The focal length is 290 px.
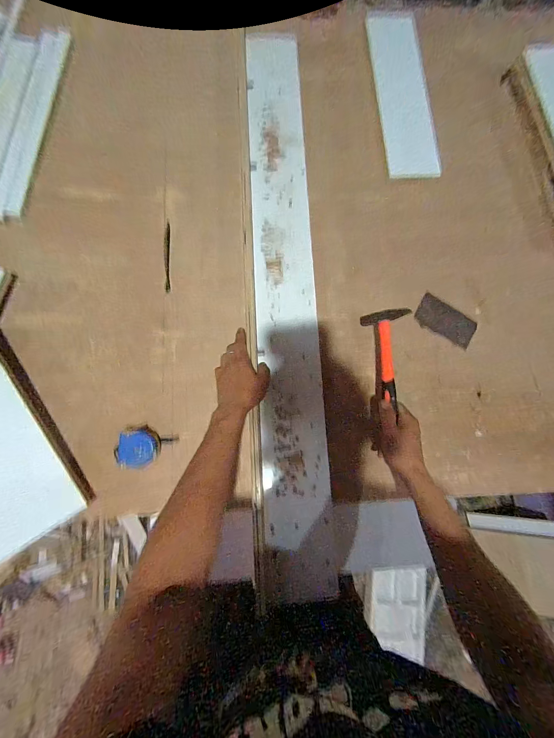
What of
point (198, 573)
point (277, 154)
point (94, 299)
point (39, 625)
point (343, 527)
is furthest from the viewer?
point (39, 625)

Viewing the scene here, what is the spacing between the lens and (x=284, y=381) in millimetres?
568

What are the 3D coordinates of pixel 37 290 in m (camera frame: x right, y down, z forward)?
(-0.469, -0.153, 0.577)

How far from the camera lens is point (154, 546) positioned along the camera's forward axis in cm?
30.3

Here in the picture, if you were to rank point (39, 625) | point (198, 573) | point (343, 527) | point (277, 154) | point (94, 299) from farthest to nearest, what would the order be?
1. point (39, 625)
2. point (277, 154)
3. point (94, 299)
4. point (343, 527)
5. point (198, 573)

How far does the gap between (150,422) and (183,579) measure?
0.319 m

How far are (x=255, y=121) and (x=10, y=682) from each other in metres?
2.120

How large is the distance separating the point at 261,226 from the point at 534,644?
0.741m

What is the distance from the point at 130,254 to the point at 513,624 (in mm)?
829

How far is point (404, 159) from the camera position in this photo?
2.346 ft

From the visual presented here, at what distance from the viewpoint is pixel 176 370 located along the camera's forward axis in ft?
1.892

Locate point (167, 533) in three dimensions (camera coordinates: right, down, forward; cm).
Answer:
(-11.8, 17.7, 31.6)

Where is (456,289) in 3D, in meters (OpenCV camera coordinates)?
(0.394, -0.174, 0.645)

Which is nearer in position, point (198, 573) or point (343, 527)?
point (198, 573)

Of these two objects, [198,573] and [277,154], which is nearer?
[198,573]

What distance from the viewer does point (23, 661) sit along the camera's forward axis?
1.182 meters

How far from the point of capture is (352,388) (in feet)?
1.927

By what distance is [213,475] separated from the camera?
0.379 m

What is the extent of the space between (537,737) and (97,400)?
72.5cm

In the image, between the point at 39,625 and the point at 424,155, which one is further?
the point at 39,625

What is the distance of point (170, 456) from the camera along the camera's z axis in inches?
21.55

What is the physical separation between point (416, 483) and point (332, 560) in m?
0.207

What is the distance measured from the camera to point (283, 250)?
2.007 ft
